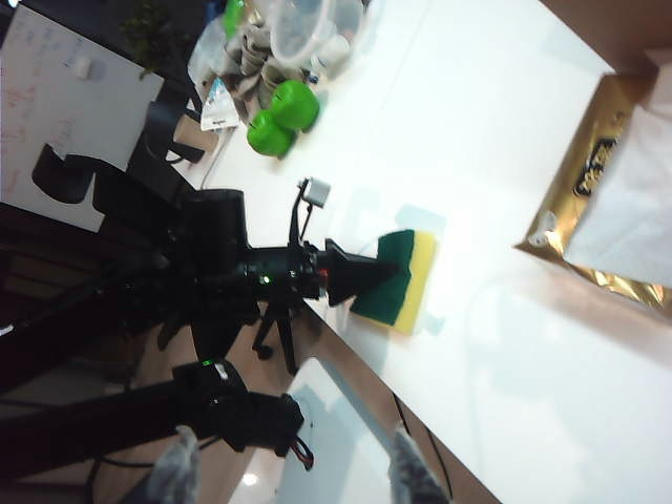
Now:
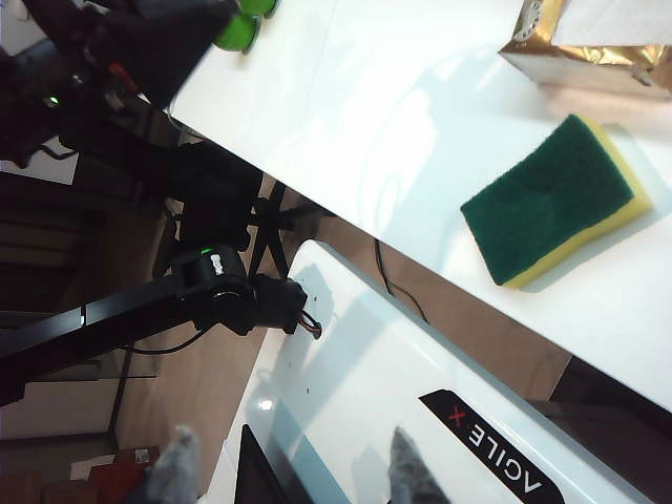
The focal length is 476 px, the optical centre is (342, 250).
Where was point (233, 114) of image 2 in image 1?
[260, 213]
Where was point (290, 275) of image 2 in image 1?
[290, 391]
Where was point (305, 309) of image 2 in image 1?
[299, 434]
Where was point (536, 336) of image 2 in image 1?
hidden
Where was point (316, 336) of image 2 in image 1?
[307, 467]
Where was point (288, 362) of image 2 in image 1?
[275, 487]
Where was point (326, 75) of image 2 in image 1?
[351, 202]
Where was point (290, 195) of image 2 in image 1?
hidden
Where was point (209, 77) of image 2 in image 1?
[244, 171]
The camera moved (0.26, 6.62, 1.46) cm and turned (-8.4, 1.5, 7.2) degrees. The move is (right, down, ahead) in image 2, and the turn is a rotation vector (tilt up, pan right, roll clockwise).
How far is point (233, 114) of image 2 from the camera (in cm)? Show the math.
Same point in image 1: (260, 213)
Lens distortion: small
With the camera's turn undone = (260, 213) rotated by (8.4, -1.5, -7.2) degrees = (237, 153)
Shift in y = 153 - 114 = 39 px
Pixels from centre = 153 - 250 = -97 px
Depth = (focal length * move down - pixels from centre * move ahead) / shift = (476 * 6.62 - (-97) * 1.46) / 39 = (3151.12 - (-141.62)) / 39 = 3292.74 / 39 = 84.4 cm
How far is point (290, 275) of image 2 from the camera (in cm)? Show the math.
Same point in image 1: (290, 391)
Lens distortion: small
With the camera's turn undone = (290, 391) rotated by (8.4, -1.5, -7.2) degrees = (293, 324)
Shift in y = 324 - 275 = 49 px
Pixels from centre = 324 - 250 = 74 px
Depth = (focal length * move down - pixels from centre * move ahead) / shift = (476 * 6.62 - 74 * 1.46) / 49 = (3151.12 - 108.04) / 49 = 3043.08 / 49 = 62.1 cm
